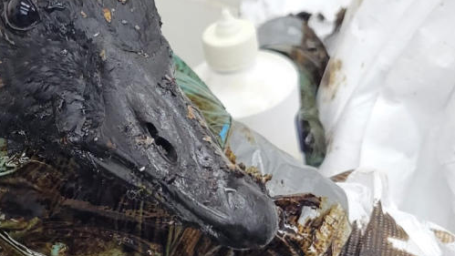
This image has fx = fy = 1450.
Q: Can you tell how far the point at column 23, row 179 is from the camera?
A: 0.726 metres.
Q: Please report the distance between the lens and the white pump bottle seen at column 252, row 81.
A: 0.993 metres.
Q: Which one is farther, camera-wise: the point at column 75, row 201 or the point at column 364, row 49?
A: The point at column 364, row 49.
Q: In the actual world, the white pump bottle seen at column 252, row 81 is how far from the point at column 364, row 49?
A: 0.086 metres.
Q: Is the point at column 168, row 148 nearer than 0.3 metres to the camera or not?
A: No.
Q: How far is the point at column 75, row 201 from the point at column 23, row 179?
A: 0.028 metres.
